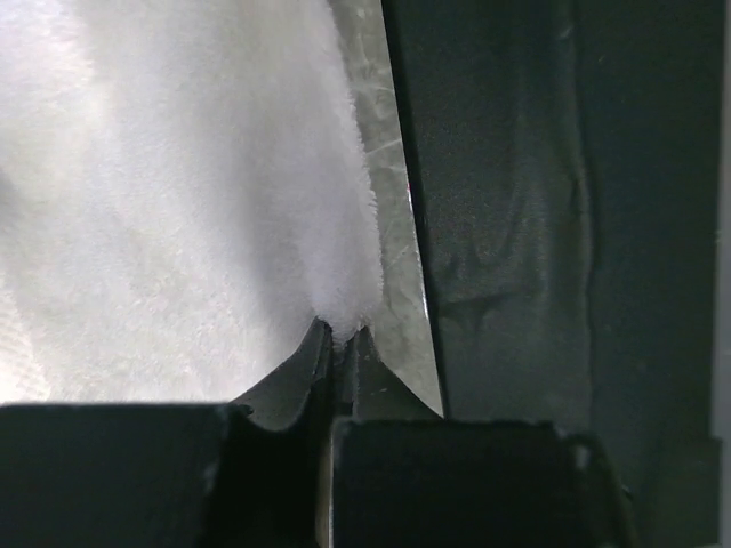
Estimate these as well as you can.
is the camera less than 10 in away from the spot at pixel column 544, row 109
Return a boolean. true
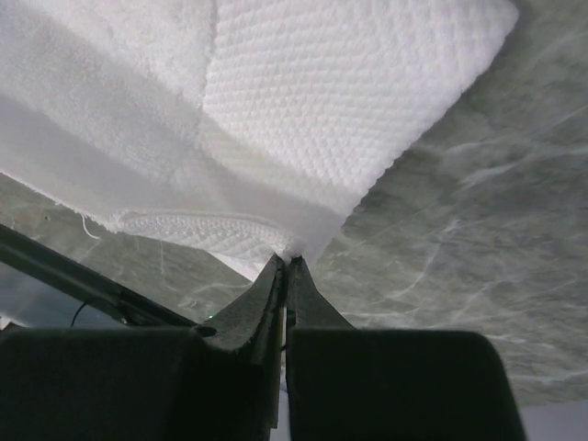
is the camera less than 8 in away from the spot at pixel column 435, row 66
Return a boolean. true
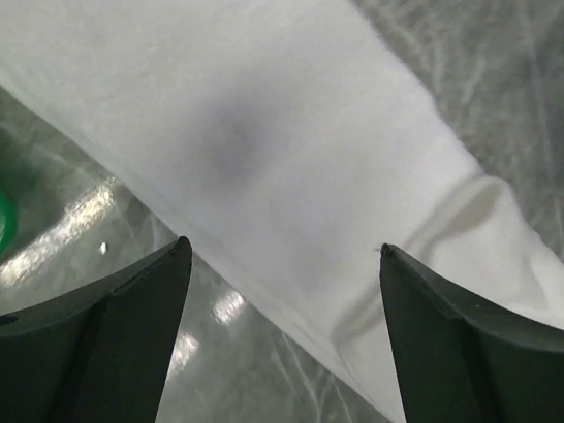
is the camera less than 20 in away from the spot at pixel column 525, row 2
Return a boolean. true
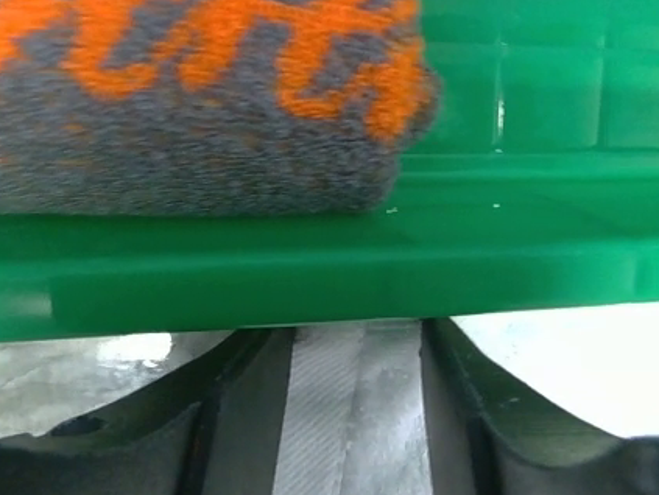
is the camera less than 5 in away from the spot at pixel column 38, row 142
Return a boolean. true
